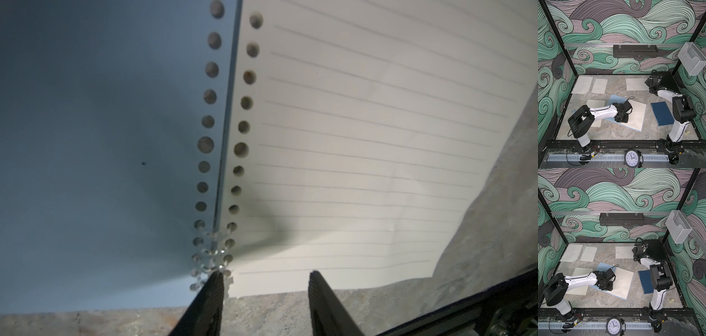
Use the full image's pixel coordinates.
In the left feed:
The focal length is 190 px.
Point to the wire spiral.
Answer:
(214, 253)

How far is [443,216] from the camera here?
0.142 meters

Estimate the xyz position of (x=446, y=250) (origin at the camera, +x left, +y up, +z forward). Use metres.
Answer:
(-0.154, -0.064, 0.160)

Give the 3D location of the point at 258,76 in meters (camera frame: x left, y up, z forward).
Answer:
(0.003, 0.038, 0.083)

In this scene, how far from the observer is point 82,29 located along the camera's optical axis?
2.58 inches

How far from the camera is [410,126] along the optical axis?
4.26 inches

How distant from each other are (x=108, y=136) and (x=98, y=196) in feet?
0.087

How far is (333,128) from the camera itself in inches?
3.87

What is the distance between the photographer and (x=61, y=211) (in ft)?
0.274

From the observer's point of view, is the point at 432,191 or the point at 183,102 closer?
the point at 183,102

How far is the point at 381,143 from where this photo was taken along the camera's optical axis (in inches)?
4.18

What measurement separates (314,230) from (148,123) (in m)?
0.104

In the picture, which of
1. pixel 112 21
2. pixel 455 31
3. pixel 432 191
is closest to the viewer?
pixel 112 21

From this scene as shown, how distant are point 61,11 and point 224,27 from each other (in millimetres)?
53

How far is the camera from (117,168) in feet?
0.271

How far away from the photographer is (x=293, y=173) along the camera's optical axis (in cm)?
10.3

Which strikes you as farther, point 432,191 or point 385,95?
point 432,191

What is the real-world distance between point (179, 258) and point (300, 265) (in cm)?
7.5
